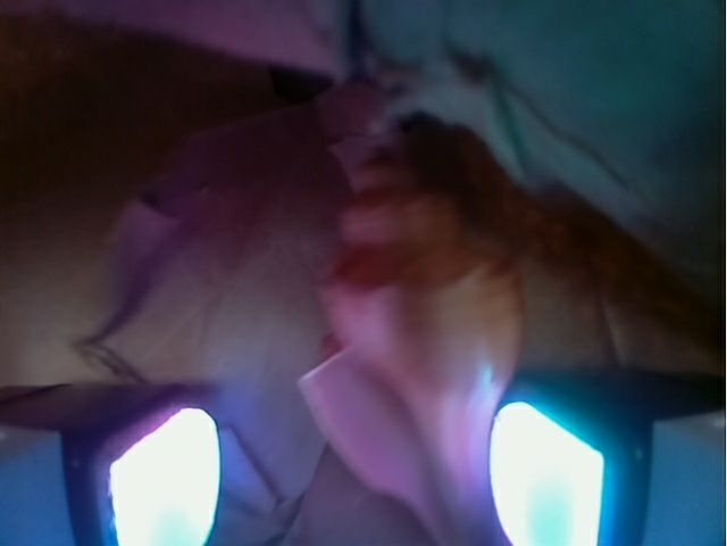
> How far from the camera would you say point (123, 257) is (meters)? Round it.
Its depth is about 0.07 m.
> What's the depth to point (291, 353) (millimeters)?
It's roughly 73 mm from the lens.
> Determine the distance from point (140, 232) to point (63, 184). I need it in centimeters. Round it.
About 2 cm.
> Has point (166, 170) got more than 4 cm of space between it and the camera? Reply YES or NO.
YES
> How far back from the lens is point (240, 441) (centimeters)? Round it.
It's about 7 cm away.
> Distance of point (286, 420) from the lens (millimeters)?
Roughly 72 mm.
